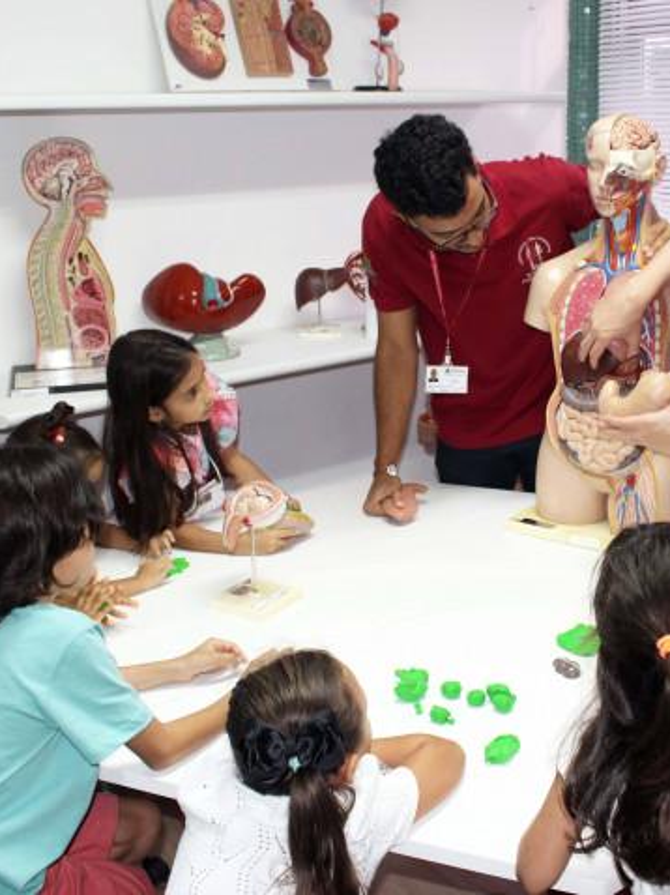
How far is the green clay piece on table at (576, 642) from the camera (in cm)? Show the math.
Edge pixels: (555, 639), (597, 639)
Physical span ≈ 7.1 cm
Span in the image = 597 - 555 = 42 px
Focal length ≈ 1050 px
Depth = focal length × physical span / span in the image = 1050 × 7.1 / 42 = 177.5 cm
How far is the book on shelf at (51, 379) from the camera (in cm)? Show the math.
Edge pixels: (9, 379), (105, 378)
Physical span ≈ 22.9 cm
Span in the image = √((105 - 9)² + (379 - 378)²) = 96 px
Depth = focal length × physical span / span in the image = 1050 × 22.9 / 96 = 250.5 cm
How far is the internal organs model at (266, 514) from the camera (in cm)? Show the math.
Edge pixels: (223, 522), (311, 522)
Physical span ≈ 17.2 cm
Span in the image = 311 - 223 = 88 px
Depth = focal length × physical span / span in the image = 1050 × 17.2 / 88 = 205.2 cm
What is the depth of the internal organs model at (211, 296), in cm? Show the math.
Edge pixels: (143, 291), (258, 310)
Physical span ≈ 30.3 cm
Span in the image = √((258 - 143)² + (310 - 291)²) = 117 px
Depth = focal length × physical span / span in the image = 1050 × 30.3 / 117 = 271.9 cm
